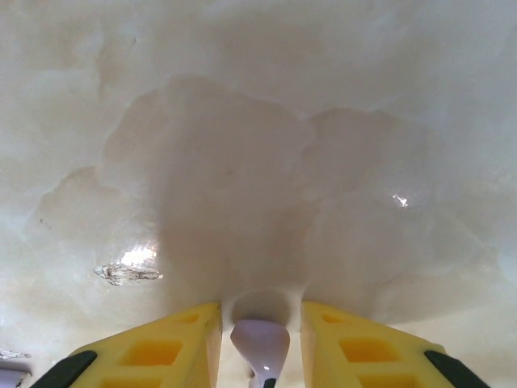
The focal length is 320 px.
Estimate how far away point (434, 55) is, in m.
0.064
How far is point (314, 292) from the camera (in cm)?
8.8
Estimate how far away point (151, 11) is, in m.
0.061
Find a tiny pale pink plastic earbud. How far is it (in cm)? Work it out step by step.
Location: (261, 341)
Endpoints: (240, 353), (287, 353)
Size in pixels = 287 − 240 = 47 px
Real size ≈ 1.3 cm
Distance = focal length × real size / size in pixels = 320 × 1.3 / 47 = 8.9 cm
